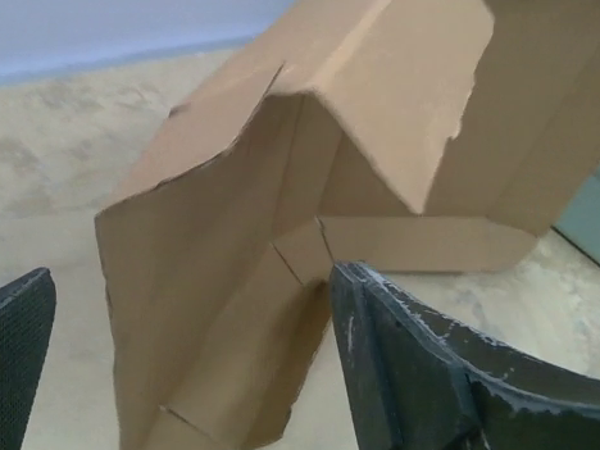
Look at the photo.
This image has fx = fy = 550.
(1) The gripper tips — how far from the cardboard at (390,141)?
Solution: Distance is 9.3 cm.
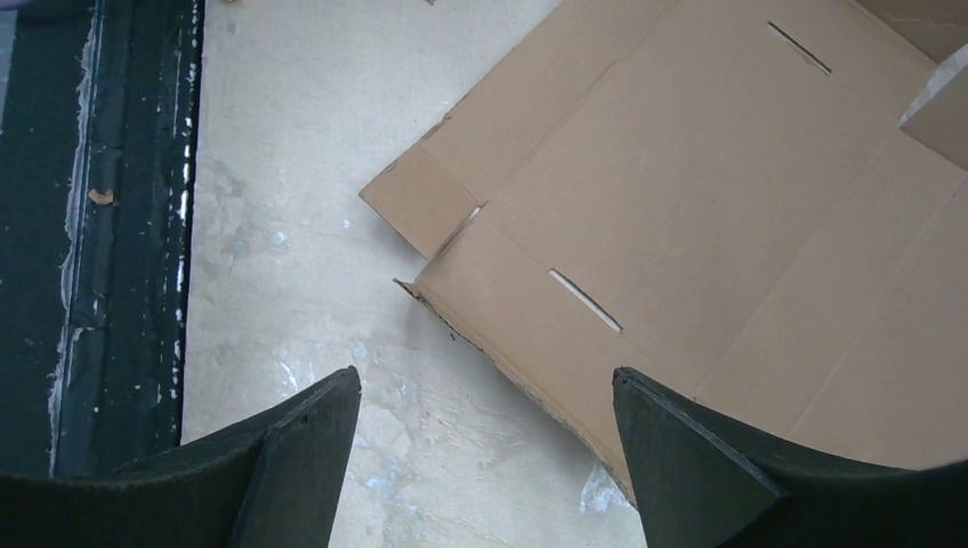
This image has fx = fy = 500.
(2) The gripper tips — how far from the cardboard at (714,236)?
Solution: Distance is 24.5 cm.
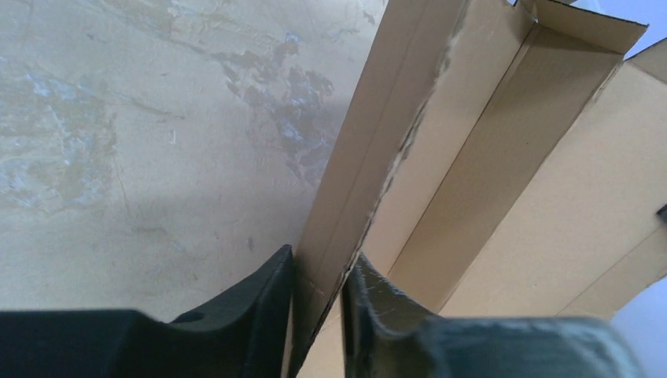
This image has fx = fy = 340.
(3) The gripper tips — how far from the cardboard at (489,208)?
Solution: Distance is 16.7 cm.
